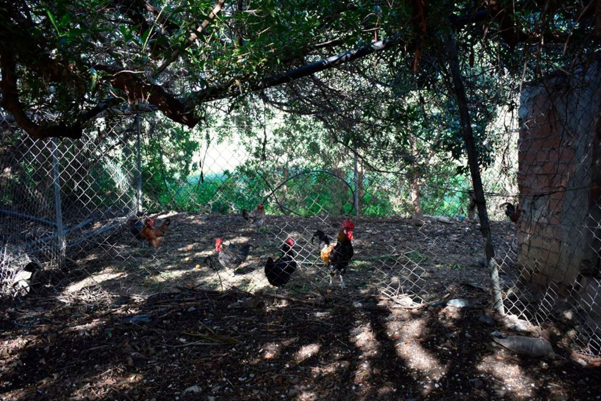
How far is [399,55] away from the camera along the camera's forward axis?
349cm

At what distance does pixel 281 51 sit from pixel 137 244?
11.3 ft

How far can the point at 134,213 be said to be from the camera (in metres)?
6.03

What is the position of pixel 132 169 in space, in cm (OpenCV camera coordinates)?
(-220, -41, 587)

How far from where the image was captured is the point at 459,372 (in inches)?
96.9

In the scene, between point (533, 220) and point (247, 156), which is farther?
point (247, 156)

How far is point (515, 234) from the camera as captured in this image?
518cm

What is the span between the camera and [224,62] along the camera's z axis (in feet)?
8.80

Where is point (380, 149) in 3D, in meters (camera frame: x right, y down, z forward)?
(0.82, -0.53, 4.57)

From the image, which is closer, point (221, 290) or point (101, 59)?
point (101, 59)

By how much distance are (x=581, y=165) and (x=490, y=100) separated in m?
0.89

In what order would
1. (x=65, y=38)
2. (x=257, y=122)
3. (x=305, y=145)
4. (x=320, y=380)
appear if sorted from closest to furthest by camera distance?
(x=65, y=38) < (x=320, y=380) < (x=257, y=122) < (x=305, y=145)

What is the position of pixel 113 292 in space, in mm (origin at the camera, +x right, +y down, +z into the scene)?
(-1642, 805, 3923)

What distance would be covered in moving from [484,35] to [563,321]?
2006 millimetres

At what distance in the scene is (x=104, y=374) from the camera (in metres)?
2.56

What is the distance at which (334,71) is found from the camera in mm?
4146

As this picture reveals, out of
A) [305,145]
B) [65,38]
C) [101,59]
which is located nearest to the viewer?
[65,38]

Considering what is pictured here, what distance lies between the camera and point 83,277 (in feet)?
14.2

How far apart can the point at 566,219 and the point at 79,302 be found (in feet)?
12.6

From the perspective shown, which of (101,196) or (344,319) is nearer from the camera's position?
(344,319)

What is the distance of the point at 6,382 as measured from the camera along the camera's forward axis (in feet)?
8.18

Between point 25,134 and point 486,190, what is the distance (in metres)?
5.89

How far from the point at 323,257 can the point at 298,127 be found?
237 centimetres
